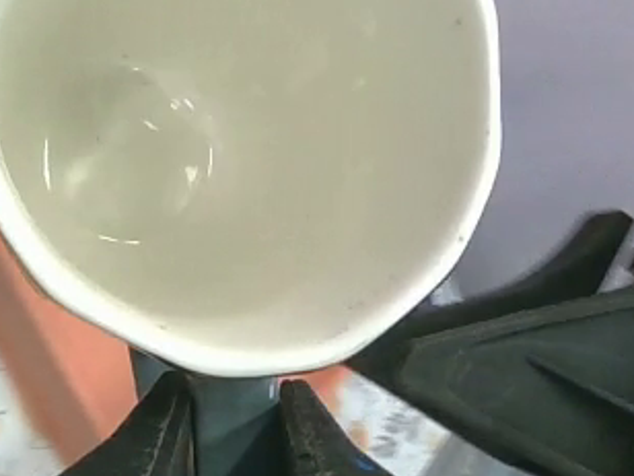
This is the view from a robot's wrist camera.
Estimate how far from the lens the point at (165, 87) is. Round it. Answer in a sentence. Along the camera's viewing axis, the point at (165, 87) is 16 cm out.
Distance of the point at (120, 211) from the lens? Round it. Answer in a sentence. From the viewpoint of this photo, the point at (120, 211) is 15 cm away.
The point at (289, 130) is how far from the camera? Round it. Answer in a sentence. The distance from the camera to the point at (289, 130) is 16 cm.
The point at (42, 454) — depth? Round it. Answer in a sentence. The camera sees the point at (42, 454) at a depth of 36 cm.
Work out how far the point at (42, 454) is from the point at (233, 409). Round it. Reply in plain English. Straight-line distance, the point at (42, 454) to the point at (233, 409): 27 cm.
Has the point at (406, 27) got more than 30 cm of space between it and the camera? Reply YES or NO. NO
